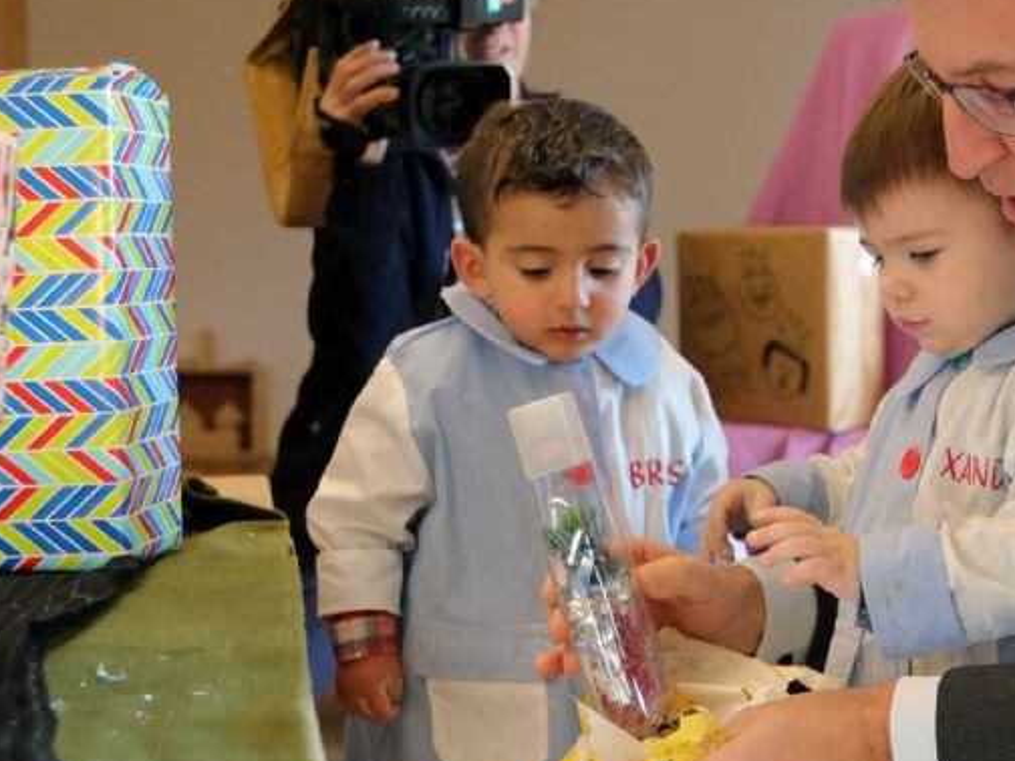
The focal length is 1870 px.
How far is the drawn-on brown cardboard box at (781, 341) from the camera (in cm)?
233.4
